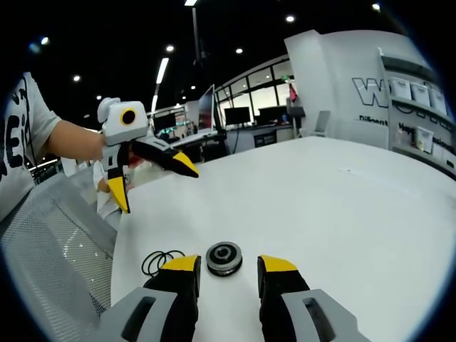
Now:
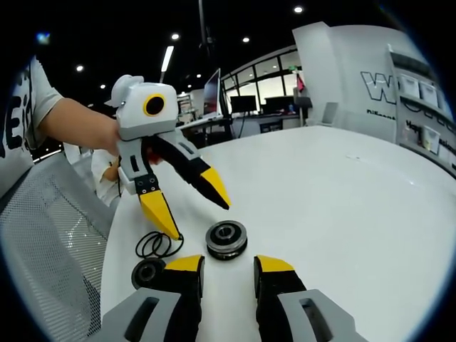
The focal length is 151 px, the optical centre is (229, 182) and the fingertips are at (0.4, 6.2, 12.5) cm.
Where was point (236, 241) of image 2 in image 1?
[233, 260]
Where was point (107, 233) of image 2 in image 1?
[112, 252]
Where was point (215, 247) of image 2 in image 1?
[214, 266]
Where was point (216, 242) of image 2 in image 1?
[215, 261]
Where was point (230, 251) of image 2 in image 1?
[228, 269]
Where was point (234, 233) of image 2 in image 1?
[231, 253]
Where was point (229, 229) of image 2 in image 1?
[225, 250]
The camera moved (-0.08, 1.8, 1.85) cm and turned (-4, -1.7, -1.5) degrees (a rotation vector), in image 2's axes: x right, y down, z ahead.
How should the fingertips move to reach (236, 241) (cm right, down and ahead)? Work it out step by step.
In image 1: (233, 260)
Lens distortion: small
Without the rotation = (233, 260) rotated by (4, 1.7, 1.5) degrees = (235, 247)
Parallax in y = 247 - 241 = 6 px, too small to triangulate
Depth ≈ 13.3 cm
Right of the camera ≈ 0.7 cm
Down from the camera ≈ 5.5 cm
Offset = (right, down, depth) - fingertips = (0.7, 5.5, 13.3) - (0.4, 6.2, 12.5) = (0.3, -0.7, 0.8) cm
If I closed now, would that point be between the fingertips? maybe
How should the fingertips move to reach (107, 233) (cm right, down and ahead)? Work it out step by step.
In image 1: (112, 252)
Lens distortion: too large to triangulate
Depth ≈ 20.7 cm
Right of the camera ≈ -23.4 cm
Down from the camera ≈ 9.8 cm
Offset = (right, down, depth) - fingertips = (-23.4, 9.8, 20.7) - (0.4, 6.2, 12.5) = (-23.8, 3.6, 8.2) cm
If I closed now, would that point be between the fingertips? no
